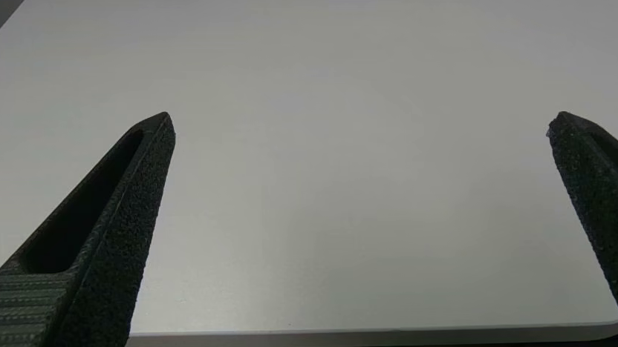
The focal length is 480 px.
**Question:** Find the depth of the spot at 532,183.
A: 50 cm B: 25 cm C: 35 cm
**Answer:** B: 25 cm

**Question:** Give the 3D distance separating the spot at 460,86 and the spot at 379,85.
A: 8 cm B: 13 cm C: 5 cm
**Answer:** C: 5 cm

**Question:** Depth reading at the spot at 111,225?
A: 9 cm B: 2 cm C: 4 cm
**Answer:** A: 9 cm

